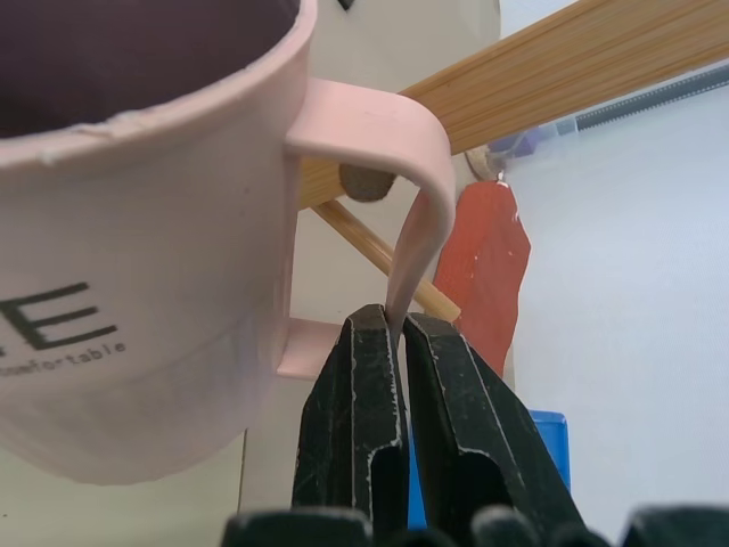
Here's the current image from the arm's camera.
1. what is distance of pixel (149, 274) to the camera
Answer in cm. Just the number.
6.3
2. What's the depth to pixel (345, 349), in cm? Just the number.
7.5
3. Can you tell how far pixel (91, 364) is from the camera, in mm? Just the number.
68
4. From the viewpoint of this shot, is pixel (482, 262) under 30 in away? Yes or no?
yes
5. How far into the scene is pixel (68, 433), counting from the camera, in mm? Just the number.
87
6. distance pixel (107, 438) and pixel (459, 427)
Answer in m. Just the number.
0.074
